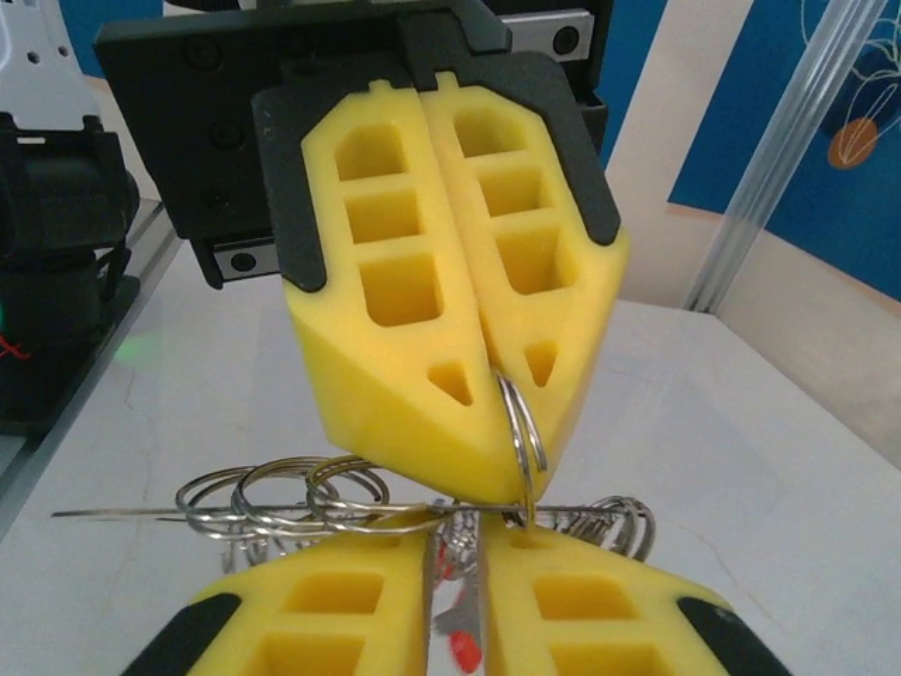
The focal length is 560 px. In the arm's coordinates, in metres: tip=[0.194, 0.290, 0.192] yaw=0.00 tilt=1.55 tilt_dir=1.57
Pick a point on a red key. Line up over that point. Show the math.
Red key: at (458, 651)
Going straight down, the gripper lands at: (455, 535)
Error right in the image ≈ 0.048 m
Error up in the image ≈ 0.095 m (as if seen from straight overhead; perspective puts the point's pixel below the landing spot)
Image right, in the arm's axes = (cos(yaw), sin(yaw)) = (cos(0.00), sin(0.00)) = (1.000, 0.000)
Image up, in the arm's axes = (-sin(yaw), cos(yaw)) = (0.000, 1.000)
Move = error right × image right + error up × image up = 0.048 × (1.000, 0.000) + 0.095 × (0.000, 1.000) = (0.048, 0.095) m
Goal = tip + move = (0.194, 0.290) + (0.048, 0.095) = (0.242, 0.385) m
Length of the move = √(0.048² + 0.095²) = 0.106 m
Lined up before the move (within 0.02 m)? 0.106 ≥ 0.02, so no
